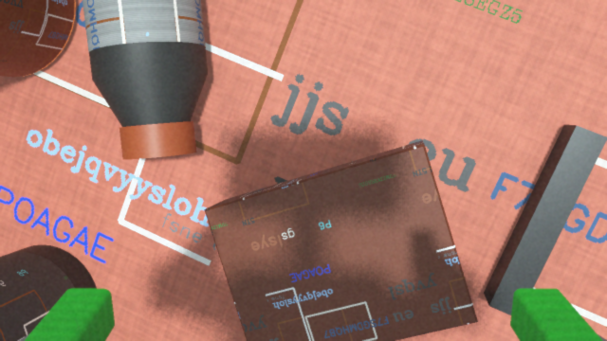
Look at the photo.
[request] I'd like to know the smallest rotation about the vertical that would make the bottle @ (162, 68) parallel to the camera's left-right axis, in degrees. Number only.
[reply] 85
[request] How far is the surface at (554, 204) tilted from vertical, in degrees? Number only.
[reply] 90
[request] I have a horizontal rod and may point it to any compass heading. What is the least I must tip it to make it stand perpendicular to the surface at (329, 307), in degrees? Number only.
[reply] 90
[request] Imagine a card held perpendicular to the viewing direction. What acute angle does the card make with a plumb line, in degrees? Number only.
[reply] 78
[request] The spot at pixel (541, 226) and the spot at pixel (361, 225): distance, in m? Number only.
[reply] 0.069
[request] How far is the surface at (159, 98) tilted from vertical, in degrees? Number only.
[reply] 50
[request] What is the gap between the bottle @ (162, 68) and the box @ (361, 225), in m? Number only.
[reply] 0.023
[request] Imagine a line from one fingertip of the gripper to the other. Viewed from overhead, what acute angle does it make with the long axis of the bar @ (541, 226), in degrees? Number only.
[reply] 68
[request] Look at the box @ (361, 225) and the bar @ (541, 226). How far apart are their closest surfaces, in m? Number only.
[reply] 0.006
